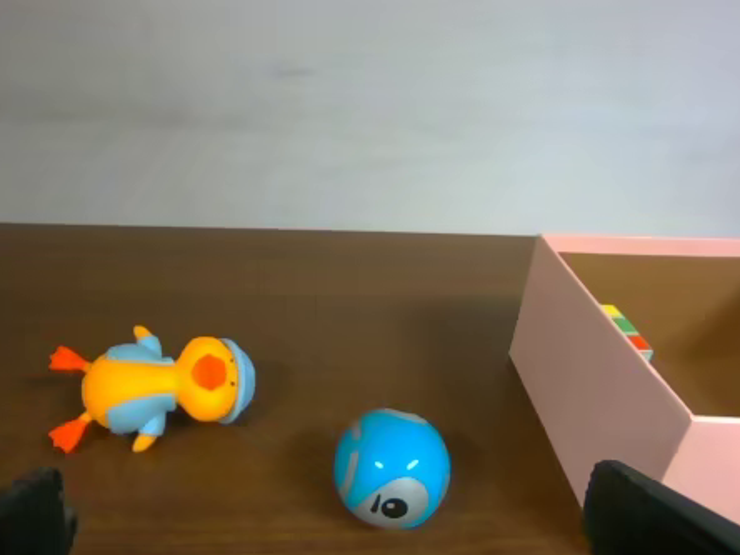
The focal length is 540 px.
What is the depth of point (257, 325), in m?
0.450
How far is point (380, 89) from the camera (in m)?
0.548
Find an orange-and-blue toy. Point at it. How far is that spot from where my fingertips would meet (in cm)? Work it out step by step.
Where the fingertips would meet: pixel (328, 492), depth ≈ 9.5 cm
Orange-and-blue toy: pixel (137, 382), depth ≈ 31.2 cm
Forward = object depth - fingertip depth = 31.2 - 9.5 = 21.7 cm
Right of the fingertips ≈ -11.3 cm
Down from the fingertips ≈ 1.3 cm
Distance = √(forward² + right² + down²) = √(21.7² + (-11.3)² + 1.3²) = 24.5 cm
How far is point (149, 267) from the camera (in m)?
0.533
